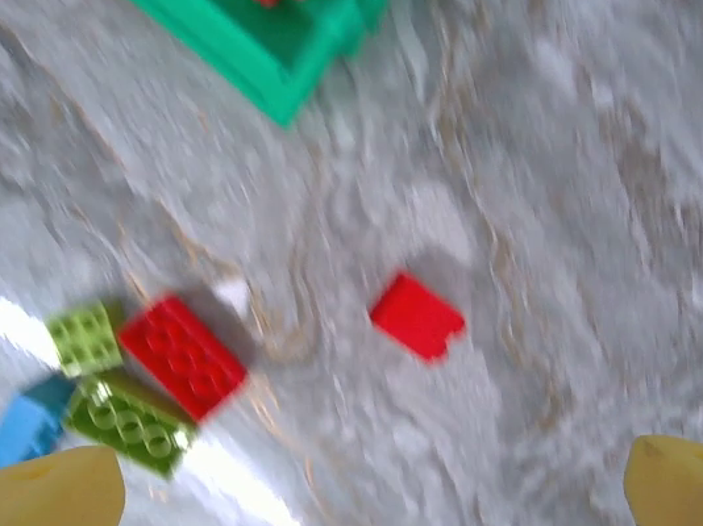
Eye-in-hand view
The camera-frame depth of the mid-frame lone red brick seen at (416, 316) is 26.1 cm.
